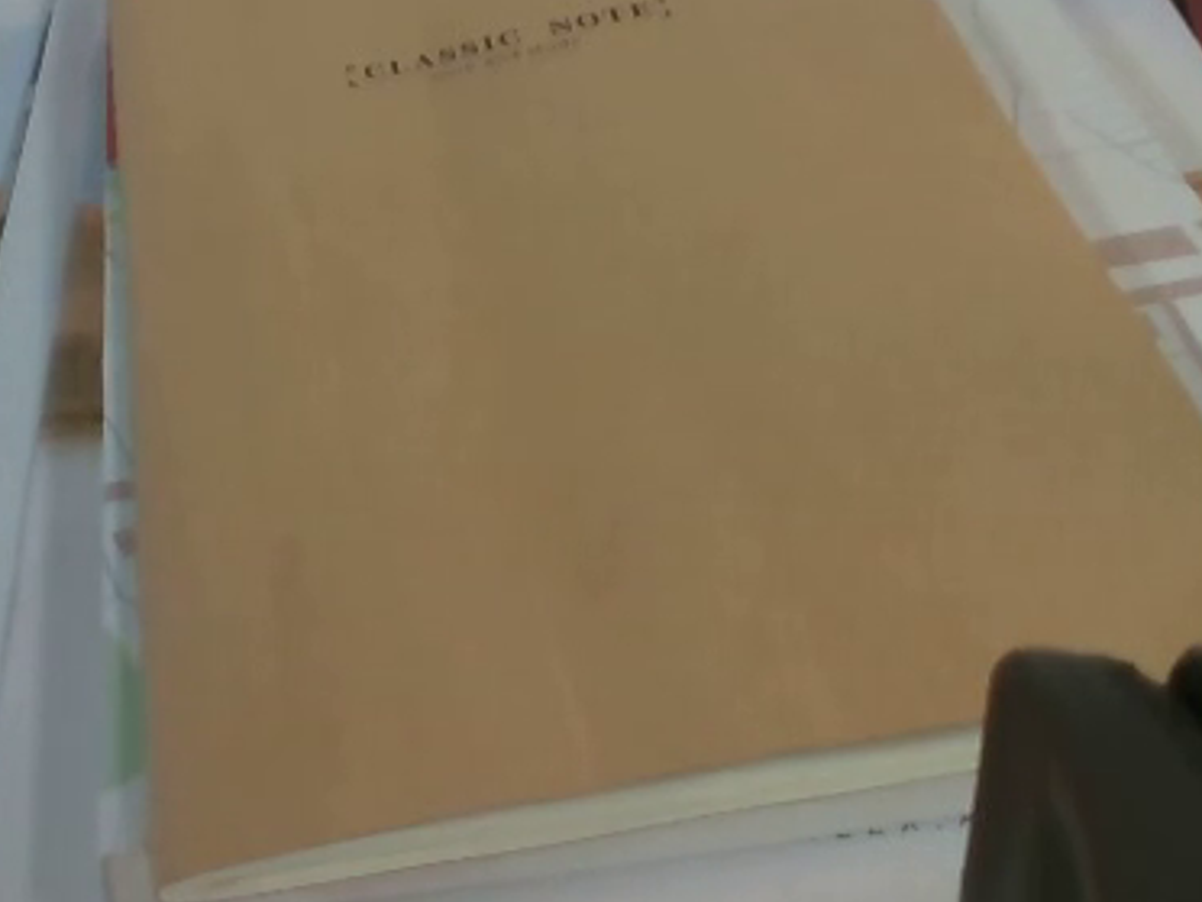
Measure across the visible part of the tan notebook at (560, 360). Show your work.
Physical size ≈ 14.0 cm
Edges: (136, 434), (1100, 267)
Size in the image = √((1100 - 136)² + (434 - 267)²) = 978 px
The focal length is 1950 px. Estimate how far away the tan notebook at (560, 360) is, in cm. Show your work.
Distance from the camera = focal length · physical size / size in the image = 1950 · 14.0 / 978 = 27.9 cm
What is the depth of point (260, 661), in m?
0.249
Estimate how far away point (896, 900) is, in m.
0.237
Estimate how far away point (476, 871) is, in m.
0.236
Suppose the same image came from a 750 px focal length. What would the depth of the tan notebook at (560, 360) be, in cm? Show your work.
Distance from the camera = focal length · physical size / size in the image = 750 · 14.0 / 978 = 10.7 cm
